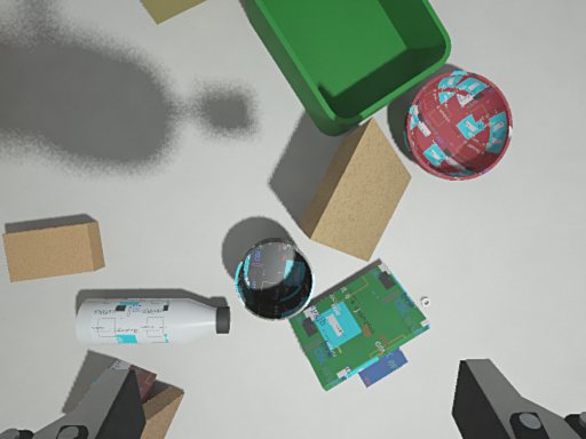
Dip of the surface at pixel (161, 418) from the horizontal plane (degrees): 73
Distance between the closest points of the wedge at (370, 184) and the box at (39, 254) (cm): 22.7
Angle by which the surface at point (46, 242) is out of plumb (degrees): 90
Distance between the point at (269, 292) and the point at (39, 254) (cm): 25.2
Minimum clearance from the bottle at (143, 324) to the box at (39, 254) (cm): 3.1
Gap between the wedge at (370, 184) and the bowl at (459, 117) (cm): 1.1
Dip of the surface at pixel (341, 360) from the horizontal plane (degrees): 43
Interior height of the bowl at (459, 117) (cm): 4.5
